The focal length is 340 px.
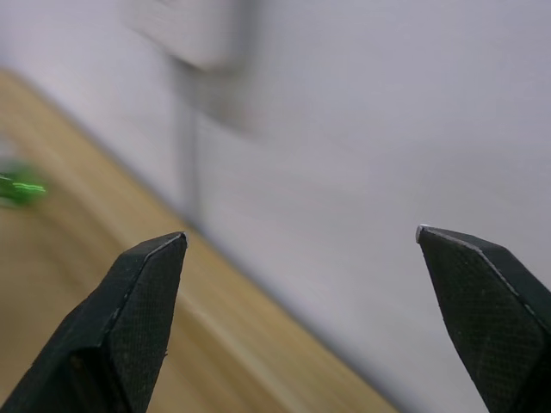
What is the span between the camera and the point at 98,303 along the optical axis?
0.065m

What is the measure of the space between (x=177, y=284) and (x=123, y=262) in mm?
23

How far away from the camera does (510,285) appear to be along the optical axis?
0.065m

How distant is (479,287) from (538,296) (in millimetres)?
11

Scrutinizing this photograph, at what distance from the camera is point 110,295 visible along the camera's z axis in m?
0.066

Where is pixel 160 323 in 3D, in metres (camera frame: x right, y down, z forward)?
(-0.027, 0.028, 0.079)

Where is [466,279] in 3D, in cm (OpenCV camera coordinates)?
(4.4, 1.7, 7.7)

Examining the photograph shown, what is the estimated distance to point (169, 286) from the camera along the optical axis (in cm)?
8.7

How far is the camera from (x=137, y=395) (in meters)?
0.067

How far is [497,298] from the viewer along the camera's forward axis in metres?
0.067

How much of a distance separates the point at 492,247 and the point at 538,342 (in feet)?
0.077

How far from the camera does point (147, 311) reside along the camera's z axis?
0.071m

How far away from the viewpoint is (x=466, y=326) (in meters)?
0.077

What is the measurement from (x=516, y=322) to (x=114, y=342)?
74 millimetres

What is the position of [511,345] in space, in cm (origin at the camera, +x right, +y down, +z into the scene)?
(4.5, 2.6, 6.3)

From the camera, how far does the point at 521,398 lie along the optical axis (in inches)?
2.40

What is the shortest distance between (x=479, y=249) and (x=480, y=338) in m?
0.019

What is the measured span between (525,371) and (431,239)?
0.041m
